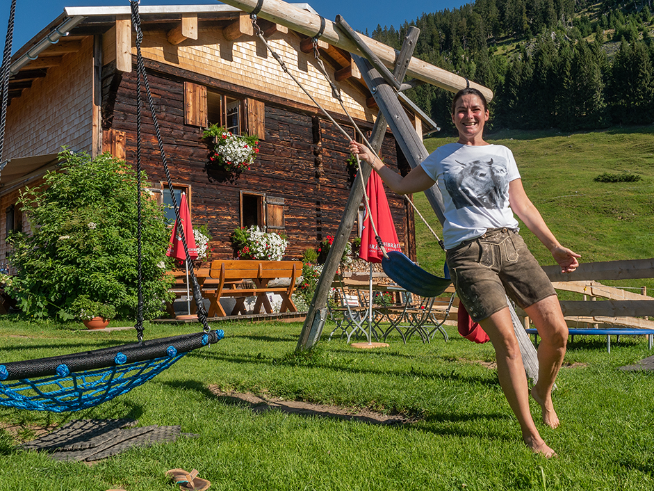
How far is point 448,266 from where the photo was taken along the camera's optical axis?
2927mm

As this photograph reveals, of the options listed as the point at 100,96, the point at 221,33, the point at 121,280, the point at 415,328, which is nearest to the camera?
the point at 415,328

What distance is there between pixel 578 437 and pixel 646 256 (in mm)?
25968

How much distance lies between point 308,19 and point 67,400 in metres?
3.76

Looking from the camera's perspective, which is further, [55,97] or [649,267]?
[55,97]

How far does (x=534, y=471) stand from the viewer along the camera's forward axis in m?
2.30

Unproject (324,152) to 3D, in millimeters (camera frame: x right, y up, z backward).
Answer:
(-66, 2849, -16205)

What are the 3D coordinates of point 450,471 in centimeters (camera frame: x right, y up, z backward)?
(55, -100, -233)

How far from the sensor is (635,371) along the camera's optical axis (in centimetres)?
477

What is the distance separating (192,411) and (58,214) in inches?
297

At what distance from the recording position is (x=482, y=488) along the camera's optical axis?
216cm

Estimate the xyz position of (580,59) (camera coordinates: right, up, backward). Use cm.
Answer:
(3329, 2440, -6961)

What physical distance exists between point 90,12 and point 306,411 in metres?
9.88

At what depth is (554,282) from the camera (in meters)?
7.80

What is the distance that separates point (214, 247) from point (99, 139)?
3.63 metres

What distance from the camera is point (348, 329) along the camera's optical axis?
929 cm

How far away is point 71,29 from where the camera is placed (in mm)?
10616

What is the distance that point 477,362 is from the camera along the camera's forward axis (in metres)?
5.59

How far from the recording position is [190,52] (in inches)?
511

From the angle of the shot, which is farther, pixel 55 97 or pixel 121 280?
pixel 55 97

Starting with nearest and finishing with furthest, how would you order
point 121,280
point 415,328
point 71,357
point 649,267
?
point 71,357, point 649,267, point 415,328, point 121,280

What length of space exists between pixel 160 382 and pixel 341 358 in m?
1.82

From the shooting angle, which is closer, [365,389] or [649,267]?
[365,389]
